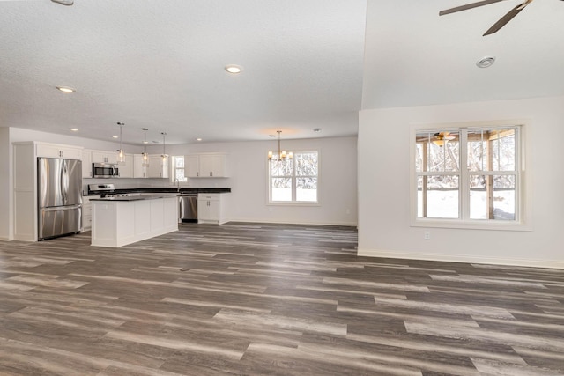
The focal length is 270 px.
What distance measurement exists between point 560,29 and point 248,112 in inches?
154

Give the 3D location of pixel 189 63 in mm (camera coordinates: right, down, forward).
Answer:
(-943, -1272, 2789)

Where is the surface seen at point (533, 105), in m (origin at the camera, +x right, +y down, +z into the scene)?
(3.65, -1.20, 3.96)

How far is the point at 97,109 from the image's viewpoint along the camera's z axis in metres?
4.44

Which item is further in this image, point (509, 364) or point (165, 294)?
point (165, 294)

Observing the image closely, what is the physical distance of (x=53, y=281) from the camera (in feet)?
11.2

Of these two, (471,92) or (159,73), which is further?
(471,92)

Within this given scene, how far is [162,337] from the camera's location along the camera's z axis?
7.22ft

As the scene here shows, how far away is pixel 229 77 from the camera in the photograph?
316 cm

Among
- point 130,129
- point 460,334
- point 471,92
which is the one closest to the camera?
point 460,334

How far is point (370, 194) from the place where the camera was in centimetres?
455

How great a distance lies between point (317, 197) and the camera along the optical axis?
797cm

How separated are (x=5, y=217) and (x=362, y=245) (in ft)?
24.5

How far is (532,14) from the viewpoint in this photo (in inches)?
98.4

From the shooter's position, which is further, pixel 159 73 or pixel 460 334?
pixel 159 73

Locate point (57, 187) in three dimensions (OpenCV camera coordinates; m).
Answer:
(-4.97, -0.02, 6.04)

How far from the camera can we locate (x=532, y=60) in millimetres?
3123

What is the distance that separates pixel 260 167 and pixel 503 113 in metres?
5.90

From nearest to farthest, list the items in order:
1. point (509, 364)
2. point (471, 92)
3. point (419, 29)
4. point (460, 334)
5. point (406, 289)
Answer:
point (509, 364) → point (460, 334) → point (419, 29) → point (406, 289) → point (471, 92)

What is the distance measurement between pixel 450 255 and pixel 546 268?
1.20 meters

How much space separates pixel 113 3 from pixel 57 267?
3.87 m

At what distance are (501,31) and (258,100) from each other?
287 cm

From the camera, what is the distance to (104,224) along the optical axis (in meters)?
5.28
